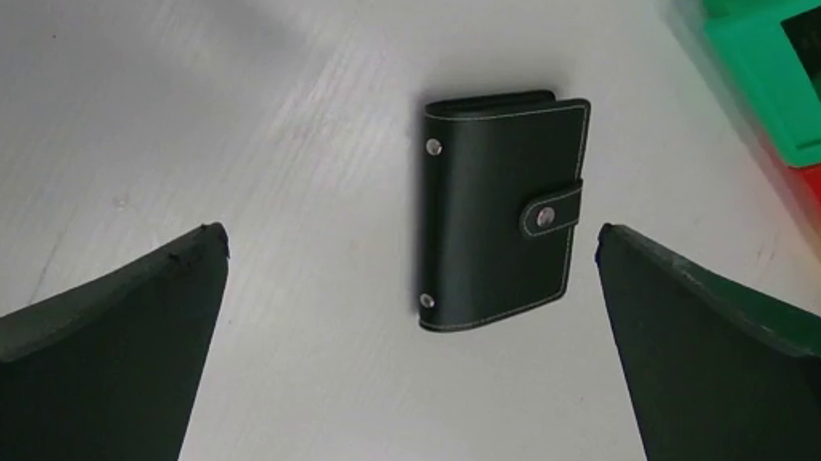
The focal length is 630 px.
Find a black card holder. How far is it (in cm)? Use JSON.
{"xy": [503, 153], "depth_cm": 26.8}
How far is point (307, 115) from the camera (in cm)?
24.4
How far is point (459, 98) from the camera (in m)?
0.27
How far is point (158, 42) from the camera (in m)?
0.21
